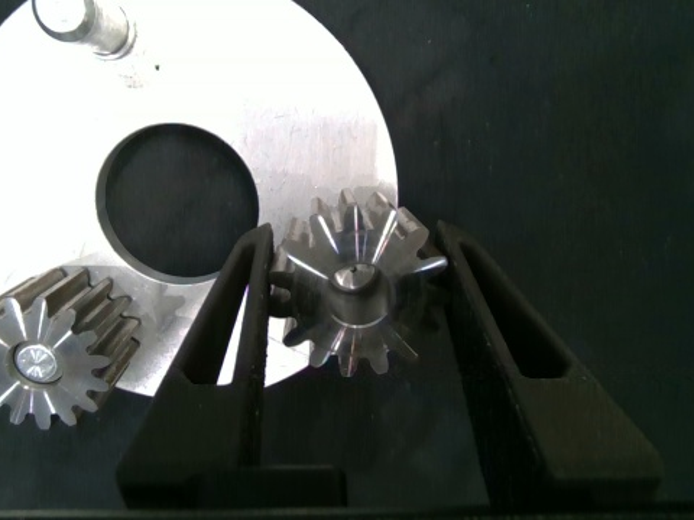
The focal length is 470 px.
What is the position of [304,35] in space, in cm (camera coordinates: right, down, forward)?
(-1.3, -6.6, 13.6)

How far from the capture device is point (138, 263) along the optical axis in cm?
15.2

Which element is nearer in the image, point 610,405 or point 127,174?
point 610,405

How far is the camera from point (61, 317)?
12.4 centimetres

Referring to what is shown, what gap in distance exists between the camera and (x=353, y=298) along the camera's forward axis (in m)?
0.103

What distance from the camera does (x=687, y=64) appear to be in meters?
0.150

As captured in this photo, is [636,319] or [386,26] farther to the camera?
[636,319]

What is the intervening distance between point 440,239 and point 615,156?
0.270 ft

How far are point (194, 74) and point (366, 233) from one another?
0.077m

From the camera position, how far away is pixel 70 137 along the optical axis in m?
0.138

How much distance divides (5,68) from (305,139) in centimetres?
9.2

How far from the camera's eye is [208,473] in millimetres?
61

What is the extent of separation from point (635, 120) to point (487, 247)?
59 millimetres

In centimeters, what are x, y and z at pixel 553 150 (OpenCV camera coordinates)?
(6.5, -3.5, 15.4)

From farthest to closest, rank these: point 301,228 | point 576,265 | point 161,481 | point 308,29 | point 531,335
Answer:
point 576,265 > point 308,29 > point 301,228 > point 531,335 > point 161,481

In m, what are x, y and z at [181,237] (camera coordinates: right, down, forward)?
(-0.055, -0.007, 0.152)

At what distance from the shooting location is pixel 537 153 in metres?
0.154

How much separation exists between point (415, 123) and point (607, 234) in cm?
7.5

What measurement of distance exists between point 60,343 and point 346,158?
3.89 inches

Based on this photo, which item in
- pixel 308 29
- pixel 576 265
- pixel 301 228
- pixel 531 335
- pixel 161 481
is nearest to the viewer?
pixel 161 481

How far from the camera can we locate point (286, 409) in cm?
17.3

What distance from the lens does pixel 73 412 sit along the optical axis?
0.130 meters

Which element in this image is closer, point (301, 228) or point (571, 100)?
point (301, 228)
